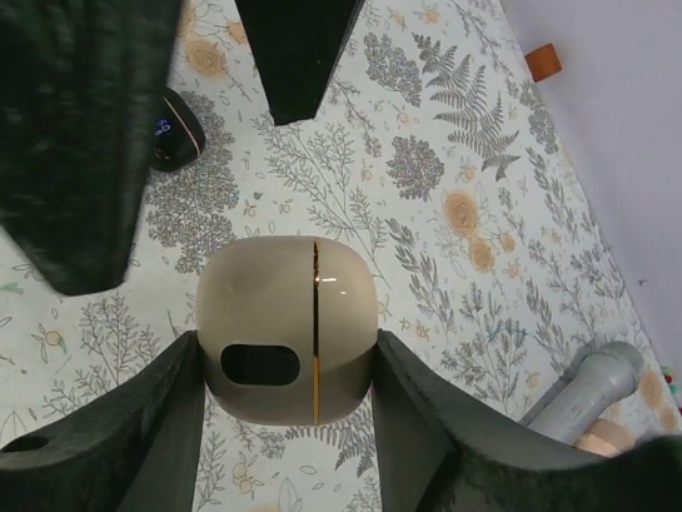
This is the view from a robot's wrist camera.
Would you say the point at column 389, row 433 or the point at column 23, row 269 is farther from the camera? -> point at column 23, row 269
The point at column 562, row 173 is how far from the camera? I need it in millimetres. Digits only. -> 582
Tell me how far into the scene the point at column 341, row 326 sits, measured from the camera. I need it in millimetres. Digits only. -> 124
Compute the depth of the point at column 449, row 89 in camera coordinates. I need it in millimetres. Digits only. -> 518
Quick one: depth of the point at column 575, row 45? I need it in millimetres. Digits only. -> 575
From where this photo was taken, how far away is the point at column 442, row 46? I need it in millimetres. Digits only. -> 526
